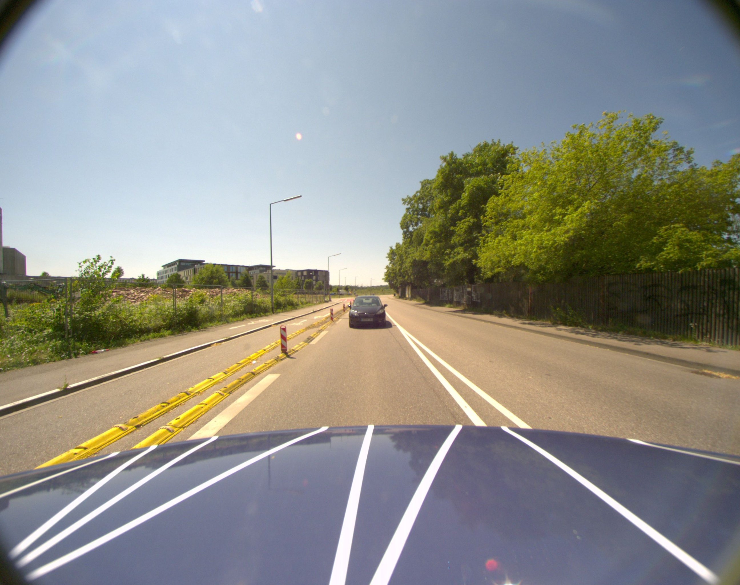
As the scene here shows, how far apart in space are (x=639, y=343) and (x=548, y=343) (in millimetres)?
2412

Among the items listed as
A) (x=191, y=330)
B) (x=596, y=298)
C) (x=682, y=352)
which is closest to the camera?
(x=682, y=352)

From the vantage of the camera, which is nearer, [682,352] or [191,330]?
[682,352]

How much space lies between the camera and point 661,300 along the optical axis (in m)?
8.16

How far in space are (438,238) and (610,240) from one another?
1108 centimetres

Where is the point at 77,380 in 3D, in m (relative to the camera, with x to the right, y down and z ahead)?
(-5.85, 1.69, 5.17)

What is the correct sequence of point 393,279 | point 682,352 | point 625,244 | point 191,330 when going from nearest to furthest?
point 682,352 → point 625,244 → point 191,330 → point 393,279

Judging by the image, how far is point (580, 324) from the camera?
1041cm

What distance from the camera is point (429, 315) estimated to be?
19.2 metres

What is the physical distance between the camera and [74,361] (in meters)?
6.47

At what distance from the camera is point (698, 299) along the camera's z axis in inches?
287

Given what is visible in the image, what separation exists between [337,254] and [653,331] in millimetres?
43498

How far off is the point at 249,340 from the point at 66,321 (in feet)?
15.5

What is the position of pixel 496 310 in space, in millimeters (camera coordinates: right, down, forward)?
(8248, 979, 17135)

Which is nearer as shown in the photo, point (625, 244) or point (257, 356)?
point (257, 356)

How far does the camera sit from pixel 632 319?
29.3 ft

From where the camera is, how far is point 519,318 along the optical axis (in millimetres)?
14328

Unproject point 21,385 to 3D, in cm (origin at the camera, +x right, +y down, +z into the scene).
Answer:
(-657, 169, 487)

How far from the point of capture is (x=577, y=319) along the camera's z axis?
1047 centimetres

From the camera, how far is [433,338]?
9.50 meters

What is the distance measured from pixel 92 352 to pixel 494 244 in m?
16.0

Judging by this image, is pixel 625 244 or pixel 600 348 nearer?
pixel 600 348

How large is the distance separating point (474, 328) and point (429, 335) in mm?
3375
